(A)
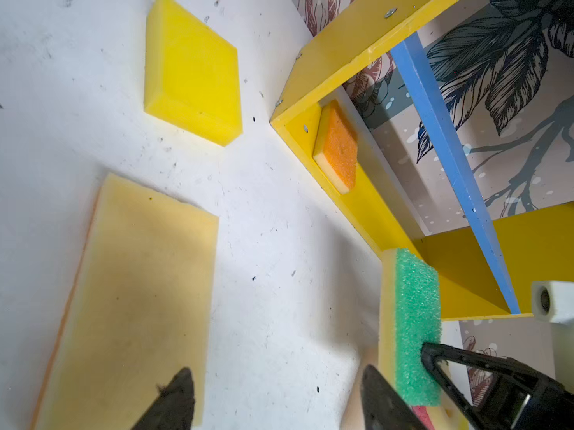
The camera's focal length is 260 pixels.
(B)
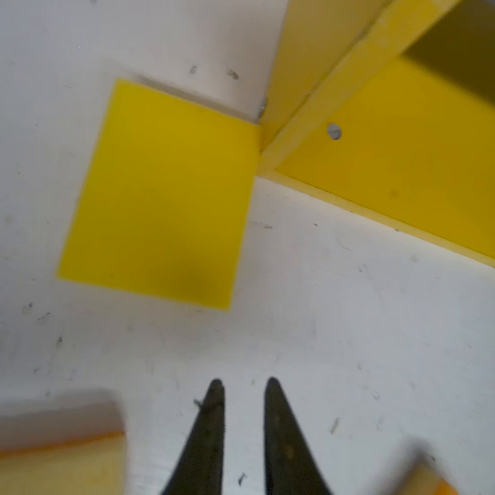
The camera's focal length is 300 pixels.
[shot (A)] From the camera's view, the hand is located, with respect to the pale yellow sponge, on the right.
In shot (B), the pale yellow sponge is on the left.
